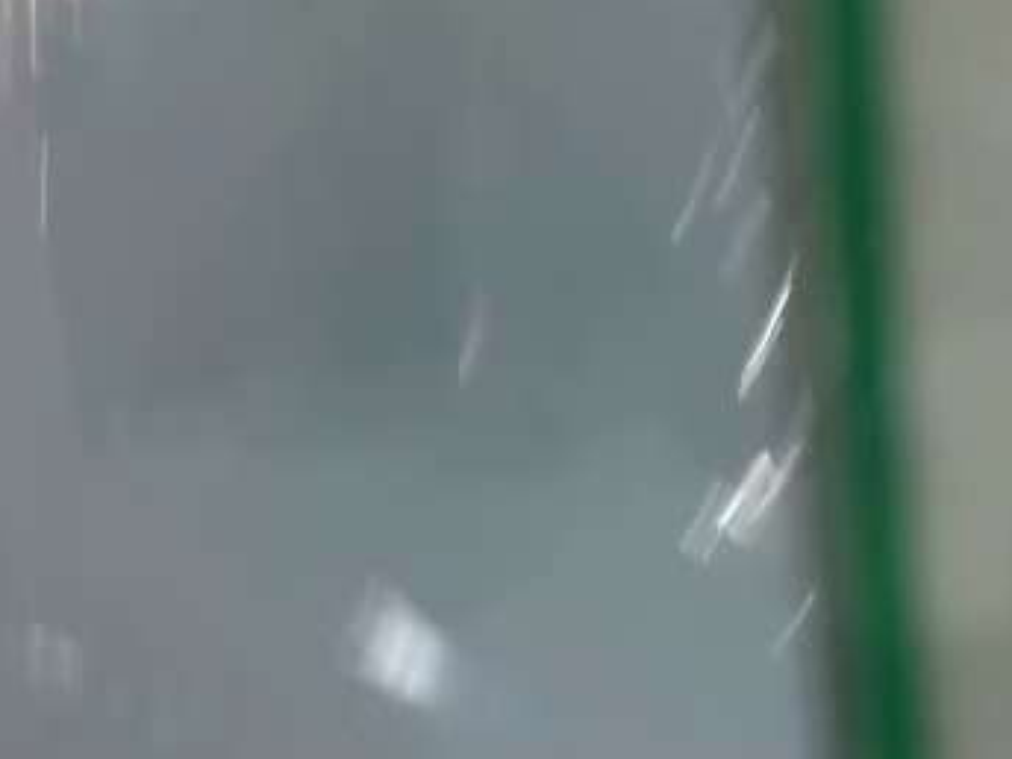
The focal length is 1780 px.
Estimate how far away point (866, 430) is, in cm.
25.7
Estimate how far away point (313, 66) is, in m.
0.263
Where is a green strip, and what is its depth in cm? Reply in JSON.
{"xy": [857, 316], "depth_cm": 25.4}
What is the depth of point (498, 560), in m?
0.273
